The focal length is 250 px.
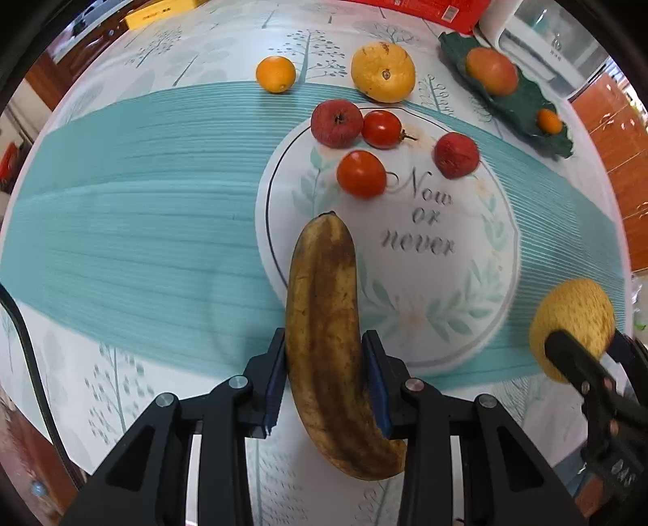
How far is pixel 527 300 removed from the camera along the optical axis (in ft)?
0.487

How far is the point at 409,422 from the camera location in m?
0.062

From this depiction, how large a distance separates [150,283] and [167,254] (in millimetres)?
22

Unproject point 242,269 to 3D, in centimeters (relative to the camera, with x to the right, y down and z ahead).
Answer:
(-4.4, -0.3, 13.3)

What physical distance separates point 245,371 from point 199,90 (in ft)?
0.736

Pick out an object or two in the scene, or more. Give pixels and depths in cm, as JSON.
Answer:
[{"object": "brown-spotted banana", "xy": [319, 275], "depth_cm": 9.5}]

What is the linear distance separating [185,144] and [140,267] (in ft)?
0.306

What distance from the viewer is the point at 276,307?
13.1cm

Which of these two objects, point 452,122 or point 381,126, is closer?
point 381,126

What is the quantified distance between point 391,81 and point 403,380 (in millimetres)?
185

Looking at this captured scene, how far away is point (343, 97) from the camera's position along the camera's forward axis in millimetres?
163

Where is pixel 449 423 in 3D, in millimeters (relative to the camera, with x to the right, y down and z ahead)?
(40, 46, 60)

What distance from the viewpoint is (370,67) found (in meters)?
0.129

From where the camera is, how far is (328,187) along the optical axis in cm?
14.6

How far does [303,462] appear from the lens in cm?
11.6

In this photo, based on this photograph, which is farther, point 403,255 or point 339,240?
point 403,255

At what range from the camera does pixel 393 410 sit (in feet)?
0.219
